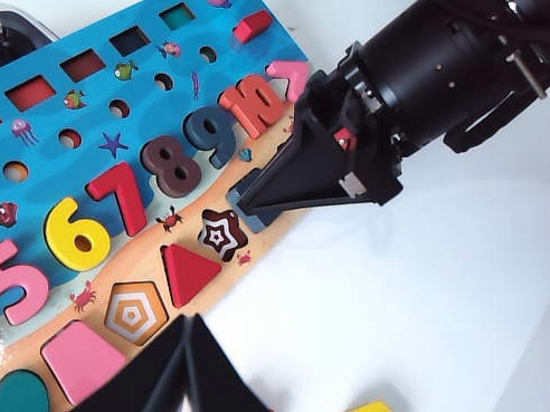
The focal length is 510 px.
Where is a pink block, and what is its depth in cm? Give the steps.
Pixel: (82, 357)
Edge pixels: (56, 379), (104, 339)
Size in the image = √((104 - 56)² + (379 - 339)²) = 62 px
Actual size ≈ 3.2 cm
Depth = focal length × actual size / size in the image = 510 × 3.2 / 62 = 26.3 cm
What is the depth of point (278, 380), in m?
0.30
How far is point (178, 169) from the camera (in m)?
0.33
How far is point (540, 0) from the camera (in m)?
0.19
